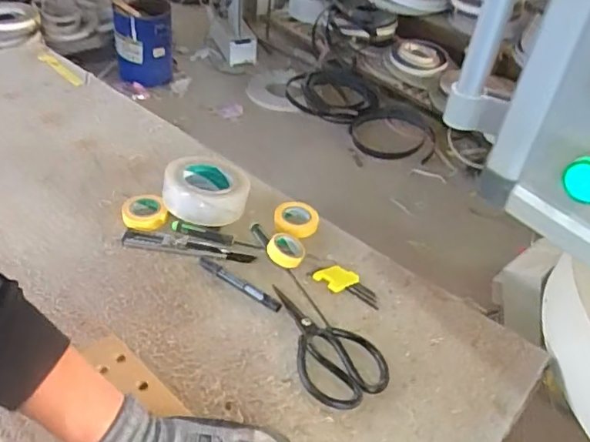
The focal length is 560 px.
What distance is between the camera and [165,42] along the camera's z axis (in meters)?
2.545

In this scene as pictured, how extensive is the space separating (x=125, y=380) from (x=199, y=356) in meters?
0.091

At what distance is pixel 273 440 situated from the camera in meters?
0.533

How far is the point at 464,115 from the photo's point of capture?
0.427 m

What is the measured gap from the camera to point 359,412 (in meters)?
0.607

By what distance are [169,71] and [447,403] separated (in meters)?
2.370

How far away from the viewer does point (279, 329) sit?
68.8 centimetres

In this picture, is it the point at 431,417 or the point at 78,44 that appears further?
the point at 78,44

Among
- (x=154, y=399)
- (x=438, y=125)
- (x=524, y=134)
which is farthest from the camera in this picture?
(x=438, y=125)

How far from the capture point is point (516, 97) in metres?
0.370

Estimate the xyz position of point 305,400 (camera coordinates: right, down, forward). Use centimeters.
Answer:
(1.1, 19.6, 61.4)

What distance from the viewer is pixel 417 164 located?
8.232ft

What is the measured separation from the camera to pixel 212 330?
0.681 metres

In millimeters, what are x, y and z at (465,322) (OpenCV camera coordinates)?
(219, 130, 722)

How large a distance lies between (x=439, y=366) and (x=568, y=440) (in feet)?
3.570

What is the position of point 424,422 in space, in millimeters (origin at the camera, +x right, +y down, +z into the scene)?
(141, 218, 609)

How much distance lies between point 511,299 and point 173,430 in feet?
1.895

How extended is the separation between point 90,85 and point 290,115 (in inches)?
64.38

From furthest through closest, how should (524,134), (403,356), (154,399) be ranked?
(403,356) → (154,399) → (524,134)

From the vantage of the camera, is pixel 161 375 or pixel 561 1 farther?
pixel 161 375

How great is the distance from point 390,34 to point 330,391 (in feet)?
7.608

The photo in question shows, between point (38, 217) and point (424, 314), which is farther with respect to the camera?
point (38, 217)

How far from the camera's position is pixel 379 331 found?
27.60 inches
